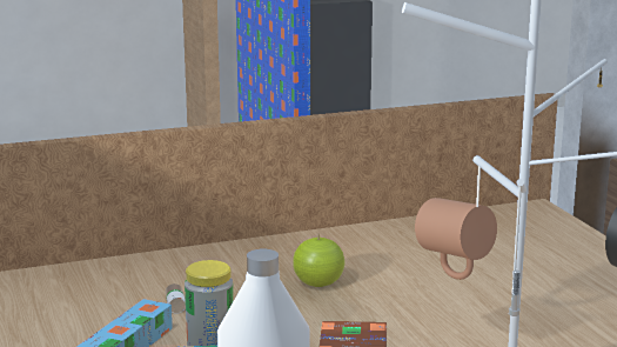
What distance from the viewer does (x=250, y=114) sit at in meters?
2.807

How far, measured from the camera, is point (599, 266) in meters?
1.833

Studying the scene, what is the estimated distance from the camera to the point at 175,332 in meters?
1.617

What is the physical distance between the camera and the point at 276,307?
106.9cm

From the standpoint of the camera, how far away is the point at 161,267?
6.023 ft

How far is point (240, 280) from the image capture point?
178.6 cm

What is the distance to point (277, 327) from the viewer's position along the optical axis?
1066 mm

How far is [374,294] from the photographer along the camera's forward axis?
68.24 inches

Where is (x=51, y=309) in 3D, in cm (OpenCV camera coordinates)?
(-37.4, 19.9, 169.0)

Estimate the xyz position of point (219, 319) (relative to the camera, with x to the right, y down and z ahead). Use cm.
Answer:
(-11.6, 18.9, 148.9)

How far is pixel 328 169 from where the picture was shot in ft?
6.454

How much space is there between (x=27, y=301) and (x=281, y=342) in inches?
29.95

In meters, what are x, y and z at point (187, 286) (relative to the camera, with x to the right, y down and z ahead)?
(-0.156, 0.146, 1.488)
